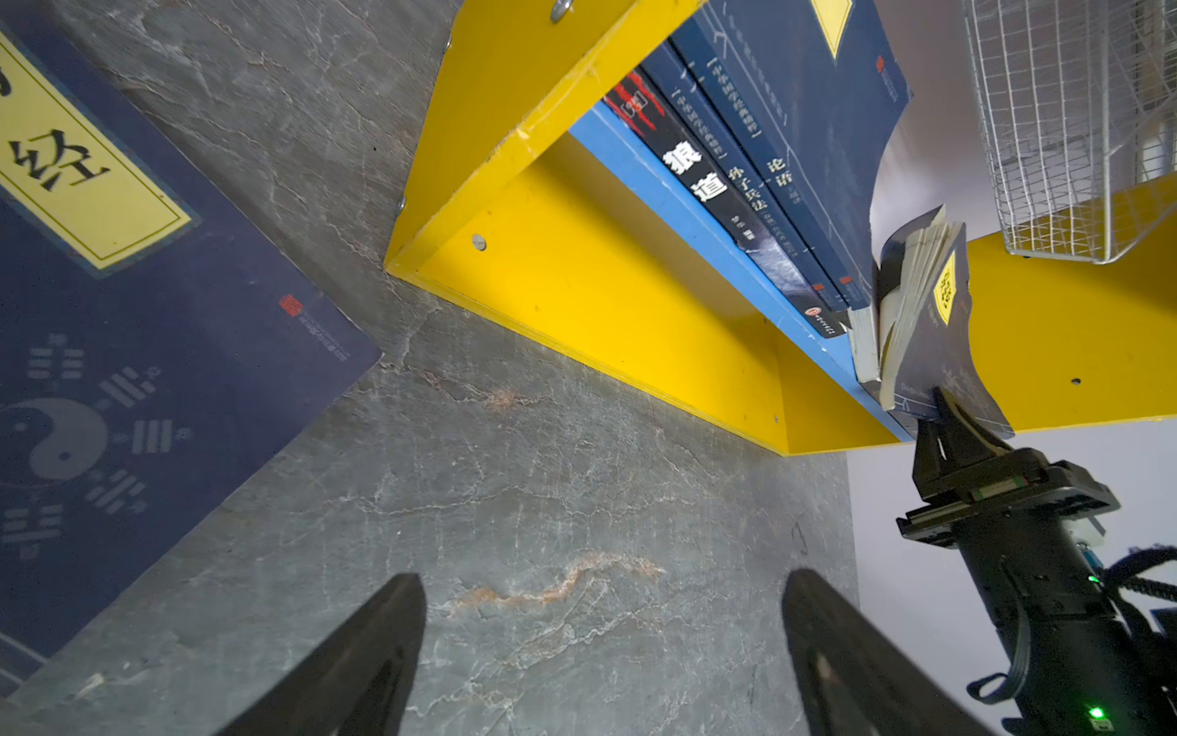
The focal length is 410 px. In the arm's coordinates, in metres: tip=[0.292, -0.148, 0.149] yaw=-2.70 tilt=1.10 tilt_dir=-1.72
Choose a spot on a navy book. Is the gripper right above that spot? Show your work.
Navy book: pixel (178, 351)
Going straight down, the gripper lands at: (363, 572)
Offset right in the image ≈ -0.078 m
Offset up in the image ≈ 0.070 m
Image right, in the arm's axes = (cos(yaw), sin(yaw)) = (cos(-2.70), sin(-2.70)) = (-0.904, -0.427)
Image up, in the arm's axes = (-sin(yaw), cos(yaw)) = (0.427, -0.904)
Move = offset right × image right + offset up × image up = -0.078 × (-0.904, -0.427) + 0.070 × (0.427, -0.904) = (0.100, -0.030) m
New position = tip + move = (0.292, -0.148) + (0.100, -0.030) = (0.392, -0.178) m
Distance to move = √(0.100² + (-0.030)²) = 0.104 m
Lined up (within 0.02 m)? 0.104 ≥ 0.02, so no
